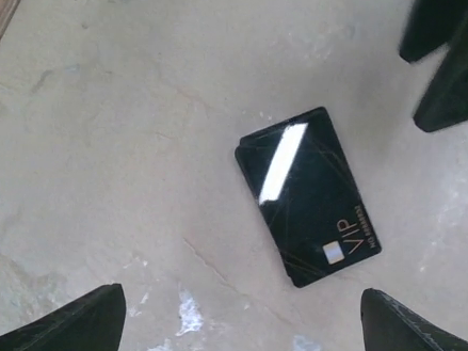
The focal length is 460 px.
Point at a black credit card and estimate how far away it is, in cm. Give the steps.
Location: (291, 159)
Edge pixels: (277, 123), (336, 271)
Size in pixels = √((336 - 277)² + (271 - 123)²) = 159 px
Real size ≈ 9.0 cm
Distance from the camera = focal length × real size / size in pixels = 460 × 9.0 / 159 = 26.0 cm
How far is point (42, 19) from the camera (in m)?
0.269
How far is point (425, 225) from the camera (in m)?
0.268
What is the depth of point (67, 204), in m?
0.270
